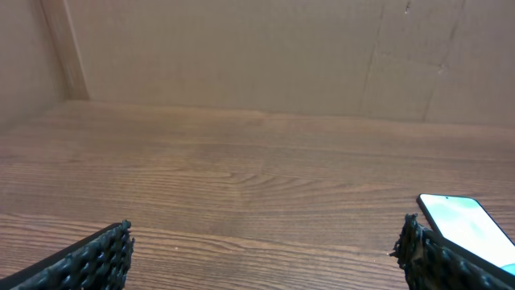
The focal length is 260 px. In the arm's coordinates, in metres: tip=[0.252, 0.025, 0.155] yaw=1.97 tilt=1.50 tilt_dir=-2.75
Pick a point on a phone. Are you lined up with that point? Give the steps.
Phone: at (459, 217)
Spot straight below the gripper: below the picture
Offset right in the picture ≈ 0.257 m
Offset up in the picture ≈ 0.168 m
Picture right, in the arm's axes = (cos(yaw), sin(yaw)) = (cos(1.97), sin(1.97)) = (-0.389, 0.921)
Picture up, in the arm's axes = (-sin(yaw), cos(yaw)) = (-0.921, -0.389)
Move = offset right · picture right + offset up · picture up = 0.257 · (-0.389, 0.921) + 0.168 · (-0.921, -0.389) = (-0.255, 0.171) m
New position = tip + move = (0.252, 0.025) + (-0.255, 0.171) = (-0.003, 0.196) m
Distance to move = √((-0.255)² + 0.171²) = 0.307 m
Lined up (within 0.02 m)? 0.307 ≥ 0.02, so no
